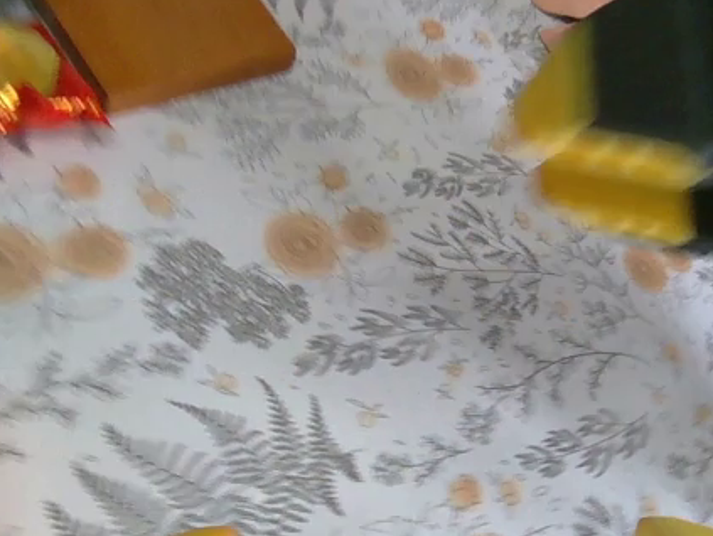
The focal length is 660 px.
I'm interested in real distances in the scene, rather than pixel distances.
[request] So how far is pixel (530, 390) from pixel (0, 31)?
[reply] 335 mm
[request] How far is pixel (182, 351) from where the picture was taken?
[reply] 325 mm
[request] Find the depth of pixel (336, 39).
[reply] 464 mm
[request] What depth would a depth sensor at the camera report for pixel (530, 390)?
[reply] 384 mm
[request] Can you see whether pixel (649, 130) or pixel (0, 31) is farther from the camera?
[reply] Pixel (0, 31)
